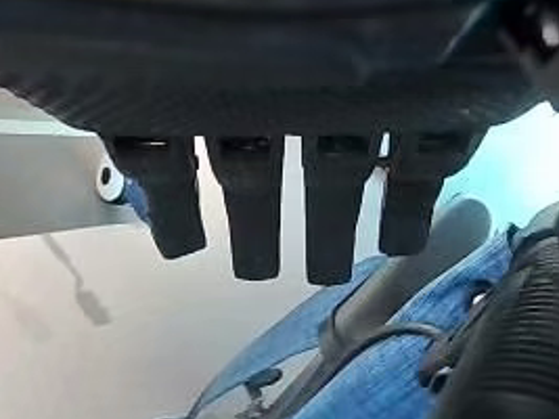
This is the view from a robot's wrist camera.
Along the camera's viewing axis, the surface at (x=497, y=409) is 7.7 centimetres out.
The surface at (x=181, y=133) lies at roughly 9.3 centimetres from the camera.
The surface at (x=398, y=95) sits 7.7 centimetres from the camera.
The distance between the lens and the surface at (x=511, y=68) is 7.1 centimetres.
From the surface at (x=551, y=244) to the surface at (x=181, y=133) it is 9.6 centimetres.
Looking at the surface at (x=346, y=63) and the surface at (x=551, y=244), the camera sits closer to the surface at (x=346, y=63).
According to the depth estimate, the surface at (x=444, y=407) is 8.4 centimetres from the camera.
